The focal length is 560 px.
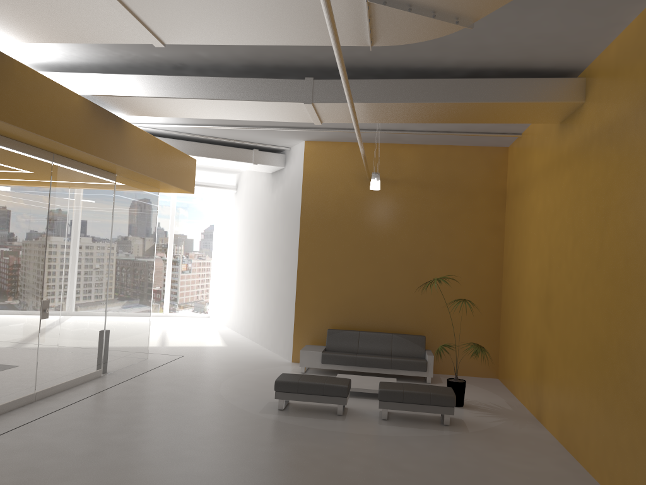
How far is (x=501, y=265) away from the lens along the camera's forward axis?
10.9m

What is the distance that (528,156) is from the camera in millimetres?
9223

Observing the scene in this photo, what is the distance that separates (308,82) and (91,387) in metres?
5.42

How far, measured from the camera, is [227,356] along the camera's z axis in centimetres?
1152

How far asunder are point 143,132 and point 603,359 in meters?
7.22

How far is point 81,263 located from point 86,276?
0.26 metres

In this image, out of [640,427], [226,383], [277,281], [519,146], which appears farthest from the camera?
[277,281]

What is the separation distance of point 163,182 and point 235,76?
10.1 ft

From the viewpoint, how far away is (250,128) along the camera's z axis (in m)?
10.4

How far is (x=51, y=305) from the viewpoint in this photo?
7.61 meters

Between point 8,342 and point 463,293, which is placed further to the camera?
point 463,293

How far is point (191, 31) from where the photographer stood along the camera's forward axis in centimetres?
522

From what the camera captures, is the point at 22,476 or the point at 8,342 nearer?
the point at 22,476

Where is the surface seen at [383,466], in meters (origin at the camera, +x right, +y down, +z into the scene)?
(0.62, 2.28, 5.70)

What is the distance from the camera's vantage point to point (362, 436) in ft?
21.9

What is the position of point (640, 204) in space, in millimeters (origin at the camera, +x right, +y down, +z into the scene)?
(2819, -334, 4974)

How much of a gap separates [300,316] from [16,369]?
5.49 metres

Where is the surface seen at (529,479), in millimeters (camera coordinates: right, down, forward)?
(2054, 2355, 5561)

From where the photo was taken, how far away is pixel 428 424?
7.32 meters

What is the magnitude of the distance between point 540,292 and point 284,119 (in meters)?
4.43

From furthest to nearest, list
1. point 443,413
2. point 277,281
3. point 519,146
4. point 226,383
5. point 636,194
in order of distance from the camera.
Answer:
point 277,281 → point 519,146 → point 226,383 → point 443,413 → point 636,194

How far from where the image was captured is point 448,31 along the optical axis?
4895 millimetres

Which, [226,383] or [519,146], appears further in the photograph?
[519,146]
